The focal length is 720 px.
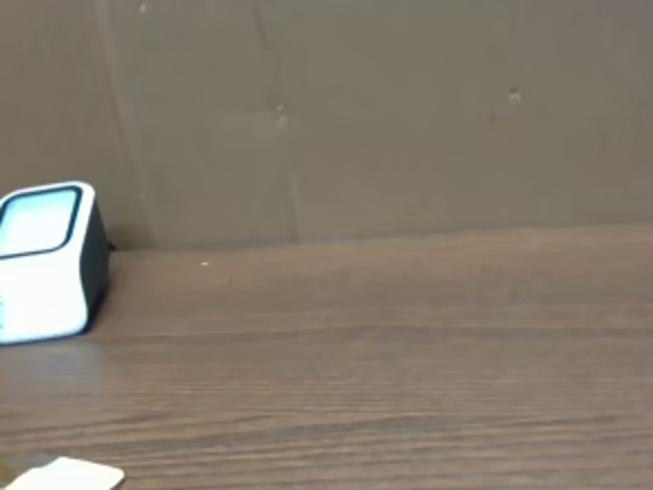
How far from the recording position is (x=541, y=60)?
0.556 m

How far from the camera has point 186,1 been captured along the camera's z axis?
58.7 centimetres

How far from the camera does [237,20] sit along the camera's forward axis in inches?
23.10

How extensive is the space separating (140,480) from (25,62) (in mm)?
425

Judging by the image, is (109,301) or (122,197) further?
(122,197)

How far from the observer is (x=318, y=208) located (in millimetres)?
644

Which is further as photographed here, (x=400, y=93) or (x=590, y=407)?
(x=400, y=93)

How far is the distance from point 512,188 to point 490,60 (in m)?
0.107

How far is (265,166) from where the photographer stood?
0.637 m

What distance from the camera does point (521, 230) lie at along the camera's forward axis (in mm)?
610

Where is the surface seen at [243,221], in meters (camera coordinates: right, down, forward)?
(-0.077, -0.021, 0.664)

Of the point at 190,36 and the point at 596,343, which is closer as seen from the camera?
the point at 596,343

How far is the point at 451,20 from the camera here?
55.7 cm

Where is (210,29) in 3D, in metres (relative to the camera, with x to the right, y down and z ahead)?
(-0.096, -0.178, 0.594)

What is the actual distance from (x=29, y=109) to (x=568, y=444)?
0.546m

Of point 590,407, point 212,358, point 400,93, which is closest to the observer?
point 590,407

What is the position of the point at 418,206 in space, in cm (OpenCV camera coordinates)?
(7.8, -3.3, 62.5)

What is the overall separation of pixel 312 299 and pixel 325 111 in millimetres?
162

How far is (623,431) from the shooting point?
1.220 ft

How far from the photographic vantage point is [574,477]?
345 mm

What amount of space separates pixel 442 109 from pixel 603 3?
0.137m

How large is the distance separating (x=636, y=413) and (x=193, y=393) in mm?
261

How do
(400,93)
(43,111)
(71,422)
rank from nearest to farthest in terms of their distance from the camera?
(71,422), (400,93), (43,111)
